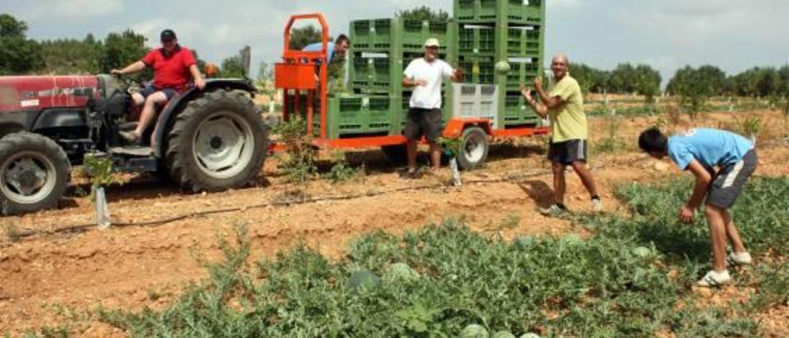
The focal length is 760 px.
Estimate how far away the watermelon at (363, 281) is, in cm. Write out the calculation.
Edges: (346, 281), (379, 278)
True size ≈ 22.1 cm
Size in pixels = √((379 - 346)² + (281 - 278)²) = 33 px
Distance from the camera = focal length × true size / size in pixels = 760 × 22.1 / 33 = 509.0 cm
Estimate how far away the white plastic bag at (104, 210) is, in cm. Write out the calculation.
Edges: (98, 187), (105, 228)
True size ≈ 34.6 cm
Size in pixels = √((105 - 98)² + (228 - 187)²) = 42 px
Distance from the camera = focal length × true size / size in pixels = 760 × 34.6 / 42 = 626.1 cm
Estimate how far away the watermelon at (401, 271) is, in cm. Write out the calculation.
Edges: (385, 273), (420, 275)
True size ≈ 24.2 cm
Size in pixels = √((420 - 385)² + (275 - 273)²) = 35 px
Distance from the camera = focal length × true size / size in pixels = 760 × 24.2 / 35 = 525.5 cm
